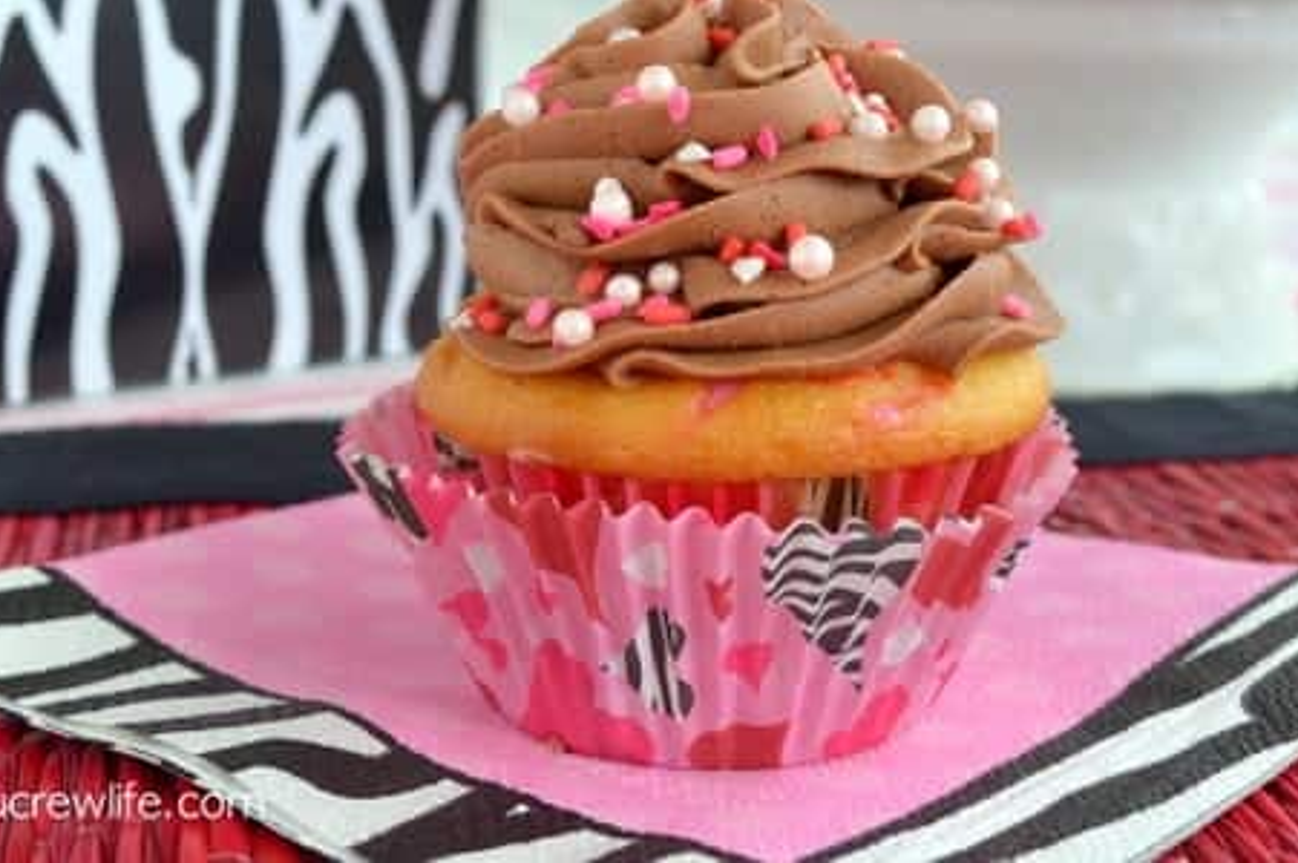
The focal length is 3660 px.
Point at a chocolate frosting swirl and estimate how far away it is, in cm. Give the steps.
Pixel: (801, 176)
Edge pixels: (461, 159), (1026, 234)
Span in the image = √((1026 - 461)² + (234 - 159)²) = 570 px
Real span ≈ 6.0 cm
Distance = focal length × real span / span in the image = 3660 × 6.0 / 570 = 38.5 cm
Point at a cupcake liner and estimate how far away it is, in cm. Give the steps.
Pixel: (697, 602)
Edge pixels: (421, 579), (974, 625)
Span in the image = √((974 - 421)² + (625 - 579)²) = 555 px
Real span ≈ 5.7 cm
Distance = focal length × real span / span in the image = 3660 × 5.7 / 555 = 37.6 cm
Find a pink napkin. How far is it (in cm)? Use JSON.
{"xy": [441, 775], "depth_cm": 36.1}
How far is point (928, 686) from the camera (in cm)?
38.2
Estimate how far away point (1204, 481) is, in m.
0.483
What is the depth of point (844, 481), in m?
0.376
